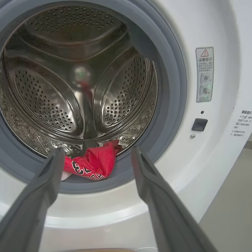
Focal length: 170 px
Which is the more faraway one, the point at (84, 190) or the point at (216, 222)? The point at (216, 222)
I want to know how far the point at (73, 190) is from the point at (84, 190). 1.9 centimetres
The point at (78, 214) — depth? 30.4 centimetres
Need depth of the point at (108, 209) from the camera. 31.4 centimetres
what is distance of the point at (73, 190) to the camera 28.7 centimetres
